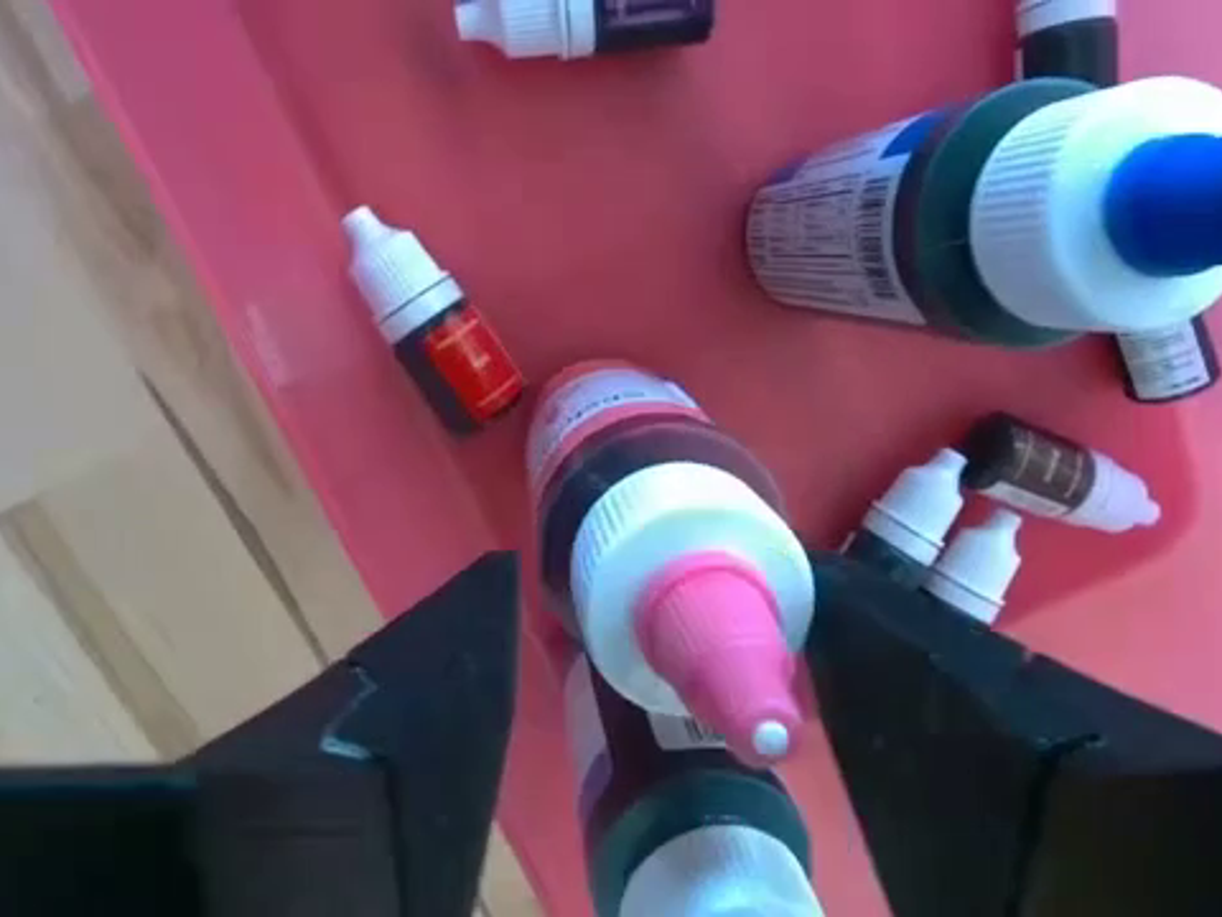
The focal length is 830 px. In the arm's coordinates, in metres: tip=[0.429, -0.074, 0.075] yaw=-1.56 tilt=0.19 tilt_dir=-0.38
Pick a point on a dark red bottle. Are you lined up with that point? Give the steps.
Dark red bottle: at (642, 459)
Where the gripper would land: (681, 600)
Gap right in the picture ≈ -0.006 m
Gap up in the picture ≈ 0.019 m
Picture right, in the arm's axes = (cos(yaw), sin(yaw)) = (cos(-1.56), sin(-1.56)) = (0.011, -1.000)
Picture up, in the arm's axes = (-sin(yaw), cos(yaw)) = (1.000, 0.011)
Move = gap right × picture right + gap up × picture up = -0.006 × (0.011, -1.000) + 0.019 × (1.000, 0.011) = (0.019, 0.006) m
Goal = tip + move = (0.429, -0.074) + (0.019, 0.006) = (0.448, -0.068) m
Length of the move = √(0.019² + 0.006²) = 0.01992 m
Lined up (within 0.02 m)? 0.01992 < 0.02, so yes
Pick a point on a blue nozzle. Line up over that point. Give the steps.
Blue nozzle: at (1220, 202)
Where the gripper would land: (681, 600)
Gap right in the picture ≈ 0.045 m
Gap up in the picture ≈ 0.048 m
Picture right, in the arm's axes = (cos(yaw), sin(yaw)) = (cos(-1.56), sin(-1.56)) = (0.011, -1.000)
Picture up, in the arm's axes = (-sin(yaw), cos(yaw)) = (1.000, 0.011)
Move = gap right × picture right + gap up × picture up = 0.045 × (0.011, -1.000) + 0.048 × (1.000, 0.011) = (0.048, -0.044) m
Goal = tip + move = (0.429, -0.074) + (0.048, -0.044) = (0.477, -0.118) m
Length of the move = √(0.048² + (-0.044)²) = 0.065 m
Lined up already (within 0.02 m)? 0.065 ≥ 0.02, so no
